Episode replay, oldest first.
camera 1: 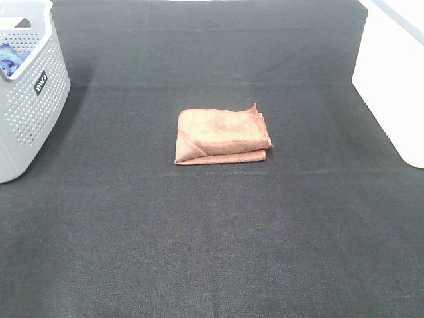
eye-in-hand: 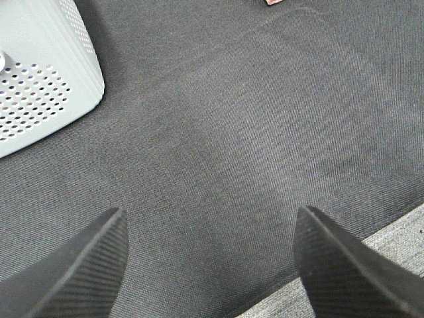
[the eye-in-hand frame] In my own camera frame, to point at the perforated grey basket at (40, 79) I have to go up.
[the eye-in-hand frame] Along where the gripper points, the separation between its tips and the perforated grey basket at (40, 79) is 25 cm.
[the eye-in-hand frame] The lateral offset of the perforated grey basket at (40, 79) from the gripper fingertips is 17 cm to the left.
